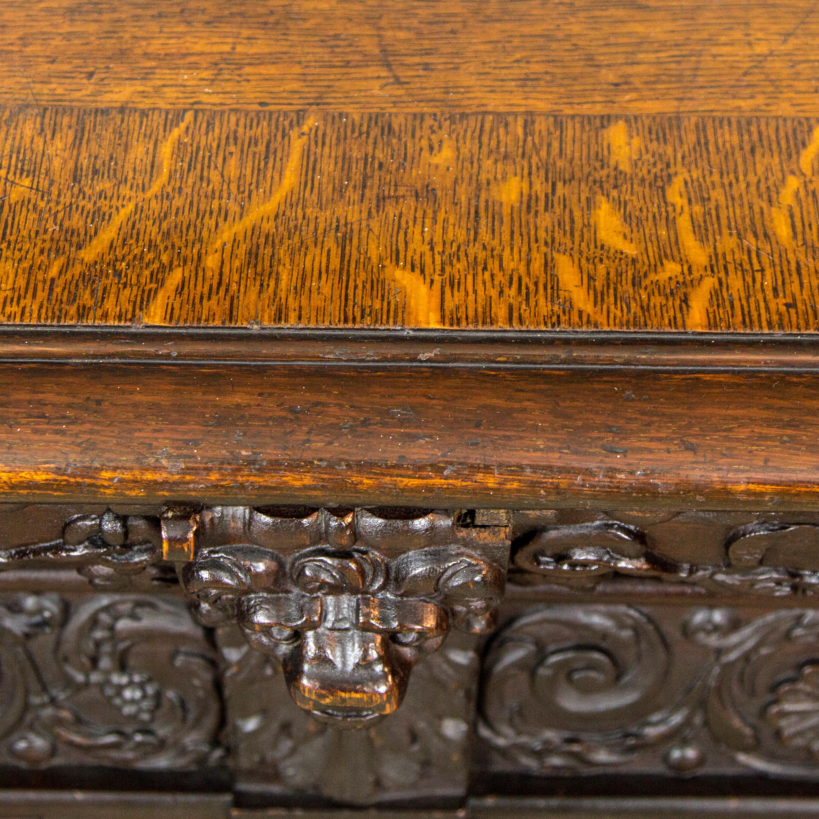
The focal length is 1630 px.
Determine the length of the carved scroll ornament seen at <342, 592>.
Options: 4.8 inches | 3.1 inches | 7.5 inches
3.1 inches
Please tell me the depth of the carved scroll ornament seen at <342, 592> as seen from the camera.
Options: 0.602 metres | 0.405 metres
0.405 metres
